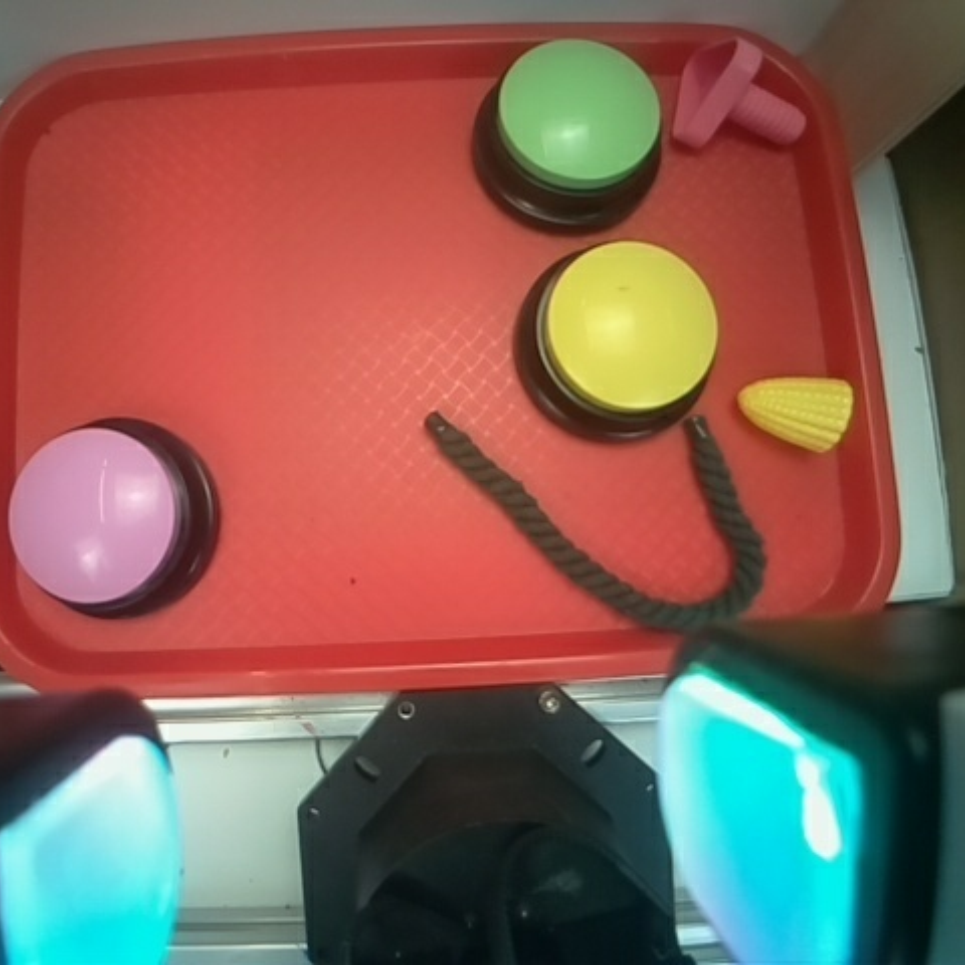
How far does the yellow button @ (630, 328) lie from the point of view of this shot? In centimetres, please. 26.9
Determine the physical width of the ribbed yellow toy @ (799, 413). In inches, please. 1.2
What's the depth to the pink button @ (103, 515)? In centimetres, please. 25.3
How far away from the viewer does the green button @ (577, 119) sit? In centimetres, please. 28.1
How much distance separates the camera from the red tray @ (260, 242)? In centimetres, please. 30.7
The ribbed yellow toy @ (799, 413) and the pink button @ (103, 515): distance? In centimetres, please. 29.0
